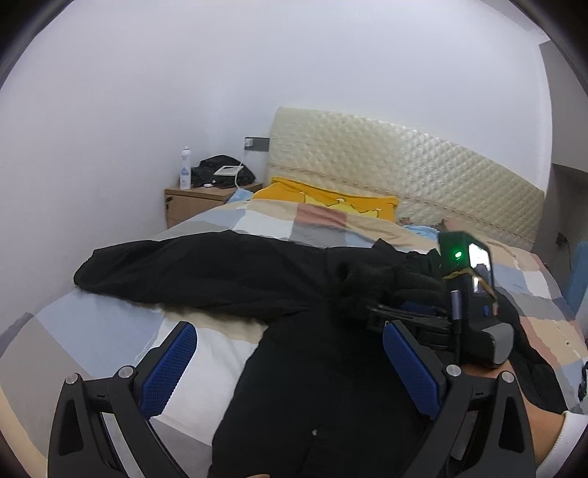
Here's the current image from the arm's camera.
estimated 3D distance, point 218,130 to point 212,330: 138 cm
camera distance difference point 357,181 vs point 212,330: 74 cm
distance from camera to point 218,130: 126 cm
point 465,162 depth estimate: 84 cm
nearer item, point 433,167 vs point 208,444: point 208,444
point 208,444 to point 357,181 dist: 114 cm
